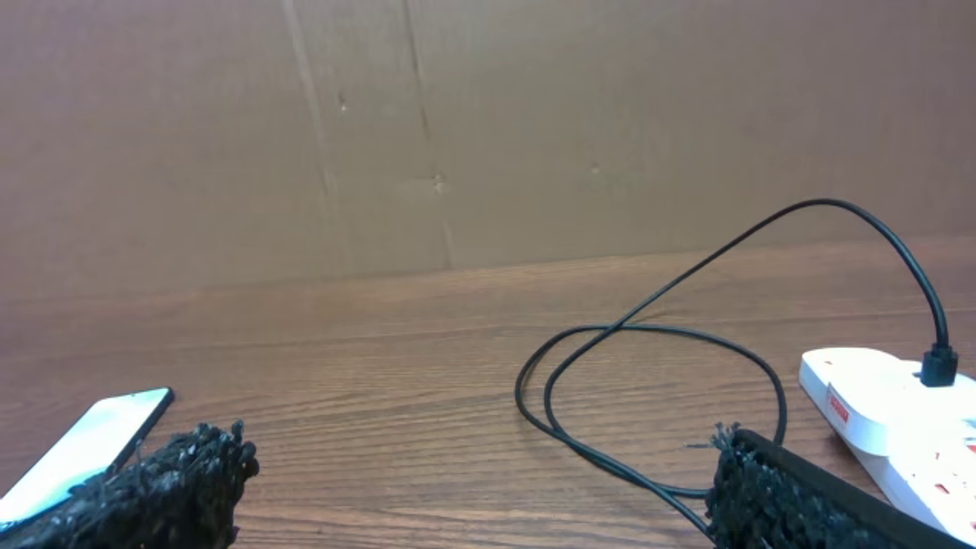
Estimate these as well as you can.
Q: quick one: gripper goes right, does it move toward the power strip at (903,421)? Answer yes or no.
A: Yes.
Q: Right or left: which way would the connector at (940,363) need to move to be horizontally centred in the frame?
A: Left.
